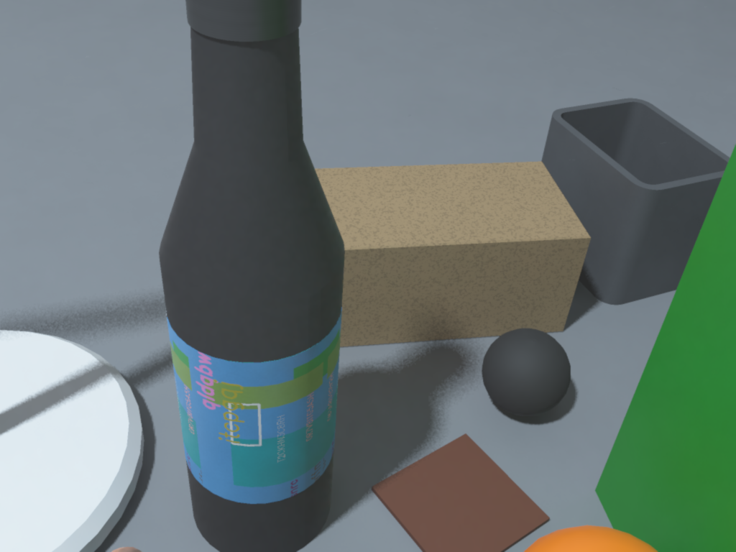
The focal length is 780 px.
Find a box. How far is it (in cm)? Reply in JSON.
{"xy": [453, 250], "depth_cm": 38.8}
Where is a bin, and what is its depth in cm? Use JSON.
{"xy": [628, 208], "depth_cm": 42.3}
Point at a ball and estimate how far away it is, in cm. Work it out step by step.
Pixel: (526, 371)
Opposite edges: (481, 371), (570, 371)
Size in the image = 570 - 481 = 89 px
Actual size ≈ 4.1 cm
Depth = focal length * actual size / size in the image = 780 * 4.1 / 89 = 35.9 cm
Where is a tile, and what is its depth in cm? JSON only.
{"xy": [459, 502], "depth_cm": 34.4}
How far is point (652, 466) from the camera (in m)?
0.306
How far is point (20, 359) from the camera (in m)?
0.373
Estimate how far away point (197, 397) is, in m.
0.265
